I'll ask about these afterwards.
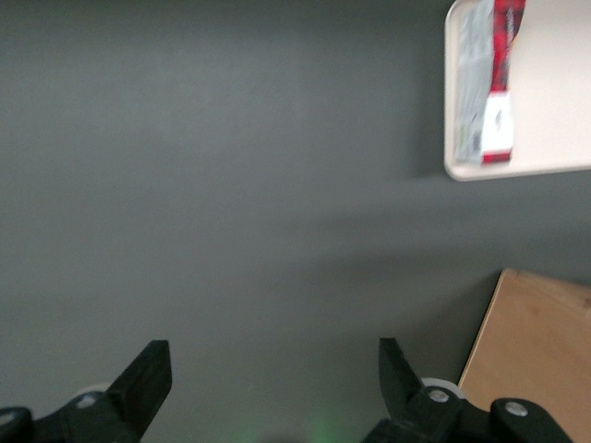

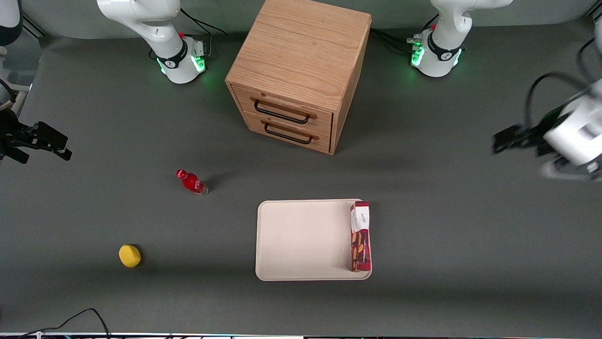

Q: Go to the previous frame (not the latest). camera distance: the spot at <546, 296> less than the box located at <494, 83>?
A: no
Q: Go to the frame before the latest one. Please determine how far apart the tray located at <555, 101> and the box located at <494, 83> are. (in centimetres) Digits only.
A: 19.0
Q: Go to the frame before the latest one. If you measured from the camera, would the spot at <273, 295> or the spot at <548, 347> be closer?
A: spot at <548, 347>
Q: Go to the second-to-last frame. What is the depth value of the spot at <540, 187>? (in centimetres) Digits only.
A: 59.5
